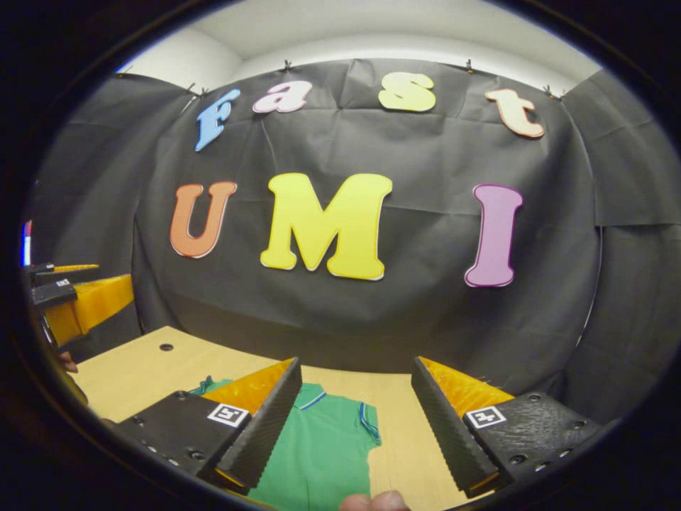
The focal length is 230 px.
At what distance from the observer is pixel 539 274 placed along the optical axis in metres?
0.465

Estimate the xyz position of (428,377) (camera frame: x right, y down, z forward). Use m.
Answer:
(0.049, 0.080, 0.105)

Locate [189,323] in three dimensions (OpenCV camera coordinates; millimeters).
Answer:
(-570, 277, 675)

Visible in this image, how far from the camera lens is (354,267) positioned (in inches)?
22.65

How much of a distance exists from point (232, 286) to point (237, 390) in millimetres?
609

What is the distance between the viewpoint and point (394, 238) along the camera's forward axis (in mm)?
560

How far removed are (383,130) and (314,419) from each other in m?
0.910

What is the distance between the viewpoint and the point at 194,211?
0.669 meters

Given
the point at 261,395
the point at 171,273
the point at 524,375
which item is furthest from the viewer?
the point at 171,273

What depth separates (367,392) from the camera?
0.523 metres

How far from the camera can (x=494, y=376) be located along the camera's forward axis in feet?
1.663

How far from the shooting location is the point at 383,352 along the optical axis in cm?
59.9

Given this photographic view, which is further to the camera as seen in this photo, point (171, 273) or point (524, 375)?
point (171, 273)

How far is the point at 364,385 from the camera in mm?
558

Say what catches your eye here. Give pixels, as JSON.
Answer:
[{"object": "table", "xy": [139, 370]}, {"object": "shirt", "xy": [323, 454]}]

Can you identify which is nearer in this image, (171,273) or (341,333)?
(341,333)

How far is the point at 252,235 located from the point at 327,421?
592mm

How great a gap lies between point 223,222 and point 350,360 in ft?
2.059
